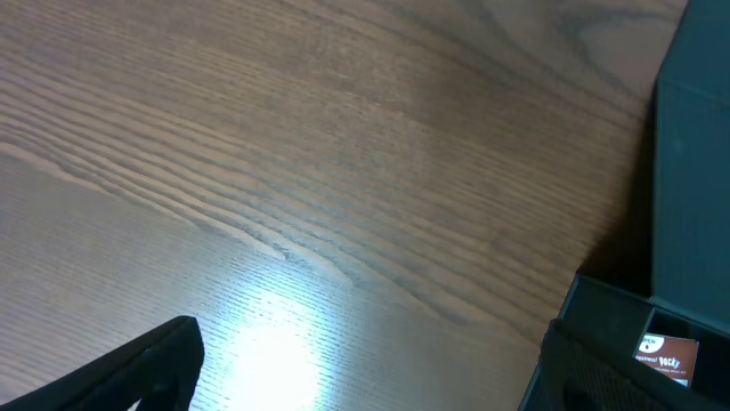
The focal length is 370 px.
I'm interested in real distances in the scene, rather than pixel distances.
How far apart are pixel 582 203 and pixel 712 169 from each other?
0.275 feet

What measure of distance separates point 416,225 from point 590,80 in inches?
7.04

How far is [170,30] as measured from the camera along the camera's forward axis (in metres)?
0.301

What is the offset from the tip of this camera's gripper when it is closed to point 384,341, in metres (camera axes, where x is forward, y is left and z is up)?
(0.208, -0.015, -0.077)

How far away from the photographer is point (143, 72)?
303 mm

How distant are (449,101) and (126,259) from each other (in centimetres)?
29.8

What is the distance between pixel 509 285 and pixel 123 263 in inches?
12.59

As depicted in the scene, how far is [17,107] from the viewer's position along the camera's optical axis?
0.308 metres

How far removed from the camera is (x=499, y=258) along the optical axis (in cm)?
29.7

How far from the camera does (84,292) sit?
0.311 meters

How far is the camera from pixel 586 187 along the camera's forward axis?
0.293 meters

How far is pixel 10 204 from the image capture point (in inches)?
12.22

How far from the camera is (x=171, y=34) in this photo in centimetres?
30.2

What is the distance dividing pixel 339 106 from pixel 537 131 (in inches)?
6.28

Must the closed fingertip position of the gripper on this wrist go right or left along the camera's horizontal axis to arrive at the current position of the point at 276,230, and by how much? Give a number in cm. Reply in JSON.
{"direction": "left", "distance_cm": 7.4}

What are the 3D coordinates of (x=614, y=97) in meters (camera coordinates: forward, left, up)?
(0.290, -0.195, 0.086)

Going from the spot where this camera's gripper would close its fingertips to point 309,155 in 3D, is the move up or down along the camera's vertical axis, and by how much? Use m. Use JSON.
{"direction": "up", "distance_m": 0.074}

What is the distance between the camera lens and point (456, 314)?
0.300 m

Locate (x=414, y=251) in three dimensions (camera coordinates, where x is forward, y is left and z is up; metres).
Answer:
(0.300, -0.038, -0.037)

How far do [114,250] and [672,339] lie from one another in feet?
1.462

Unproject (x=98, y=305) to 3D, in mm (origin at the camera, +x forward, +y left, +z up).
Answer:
(310, 228, -84)

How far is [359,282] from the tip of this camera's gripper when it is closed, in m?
0.209
